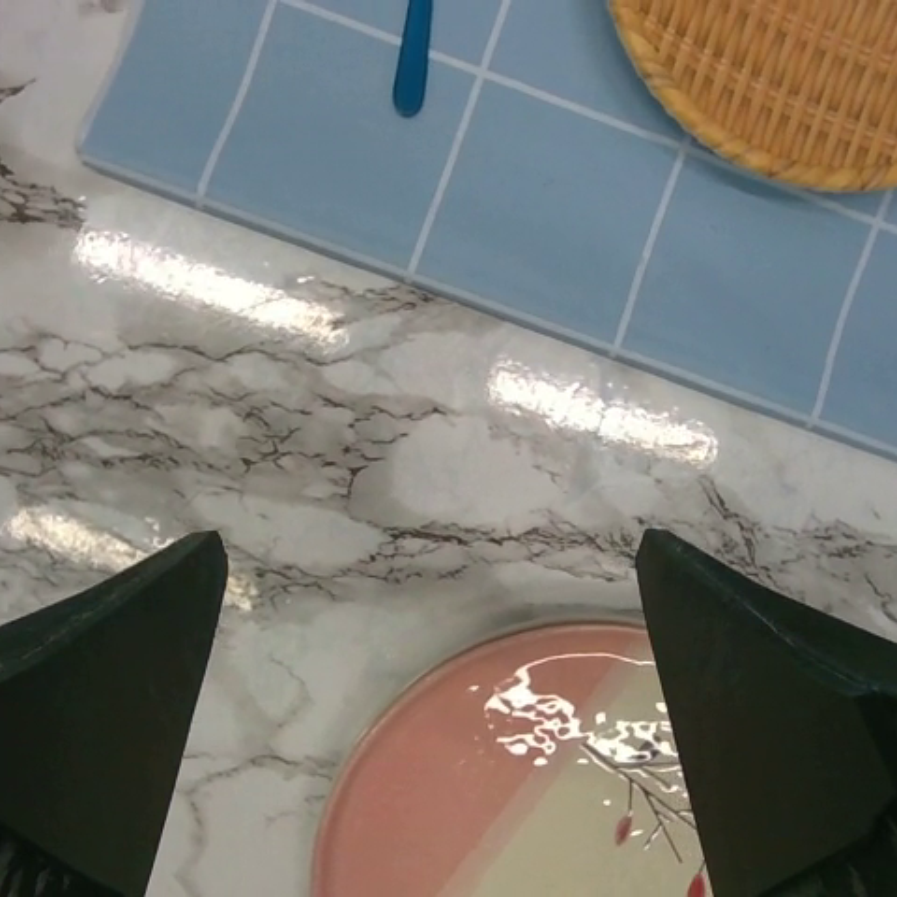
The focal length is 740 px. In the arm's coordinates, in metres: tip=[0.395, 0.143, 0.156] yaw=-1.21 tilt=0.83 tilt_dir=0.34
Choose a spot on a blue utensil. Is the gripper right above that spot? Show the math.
Blue utensil: pixel (417, 32)
Going straight down, the gripper lands at: (432, 487)
Gap right in the picture ~ -0.004 m
Gap up in the picture ~ 0.171 m
Picture right, in the arm's axes = (cos(yaw), sin(yaw)) = (cos(-1.21), sin(-1.21)) = (0.353, -0.936)
Picture up, in the arm's axes = (-sin(yaw), cos(yaw)) = (0.936, 0.353)
Move = gap right * picture right + gap up * picture up = -0.004 * (0.353, -0.936) + 0.171 * (0.936, 0.353) = (0.159, 0.064) m
Target = tip + move = (0.395, 0.143) + (0.159, 0.064) = (0.554, 0.207) m
Length of the move = sqrt(0.159**2 + 0.064**2) = 0.171 m
Lined up (within 0.02 m)? 0.171 >= 0.02, so no
